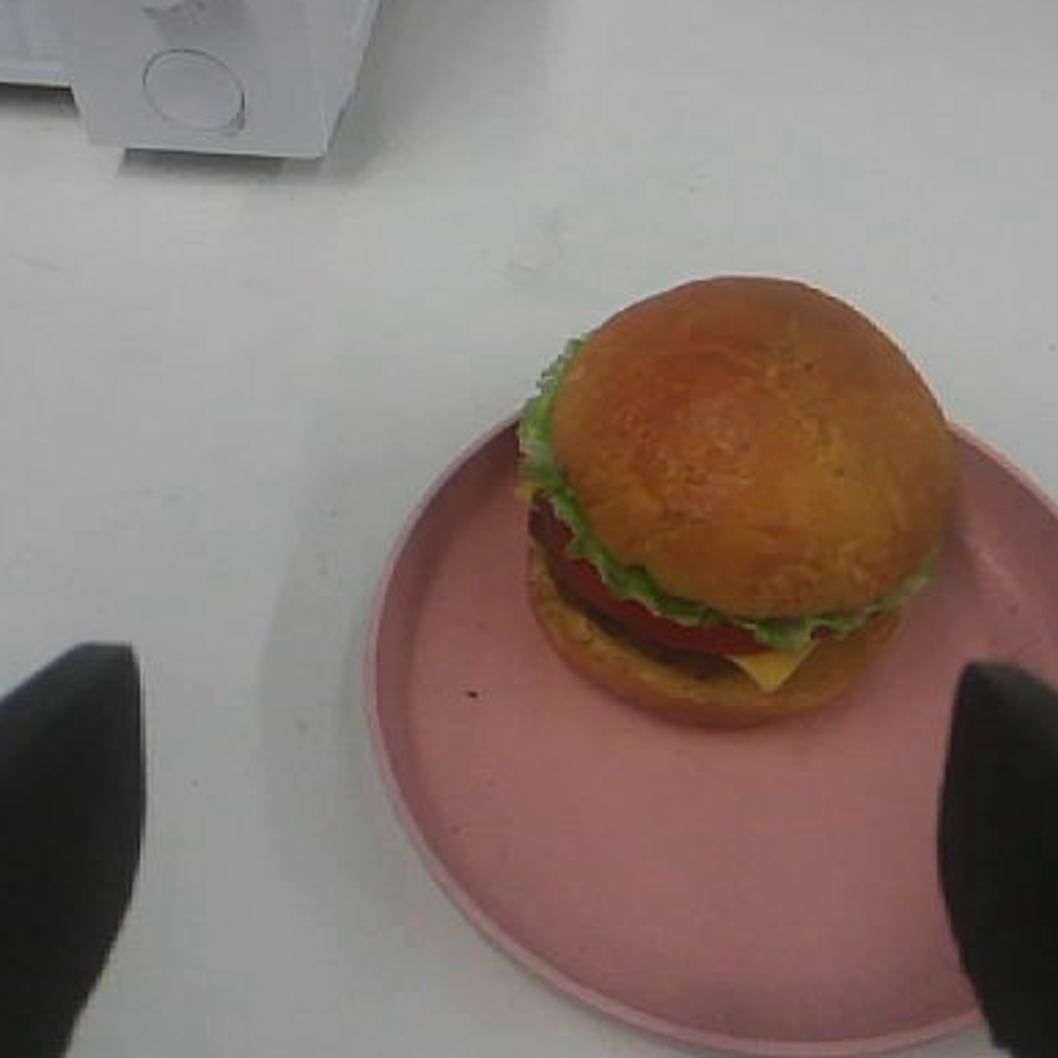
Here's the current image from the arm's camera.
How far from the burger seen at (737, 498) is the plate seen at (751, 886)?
9.9 centimeters.
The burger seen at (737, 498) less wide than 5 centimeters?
No.
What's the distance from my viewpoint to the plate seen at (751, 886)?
34.5 centimeters.
